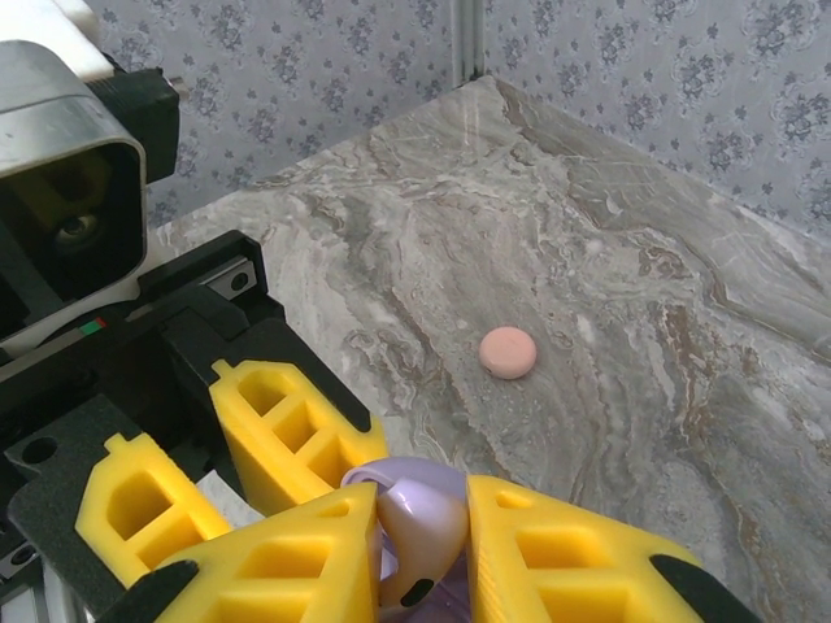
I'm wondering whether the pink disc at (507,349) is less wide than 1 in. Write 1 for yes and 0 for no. 0
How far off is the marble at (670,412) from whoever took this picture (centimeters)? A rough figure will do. Its depth is about 41 cm.
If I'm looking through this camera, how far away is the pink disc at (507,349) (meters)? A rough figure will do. That's 0.44 m.
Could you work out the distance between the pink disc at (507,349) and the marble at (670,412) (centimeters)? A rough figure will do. Around 14 cm, point to point.
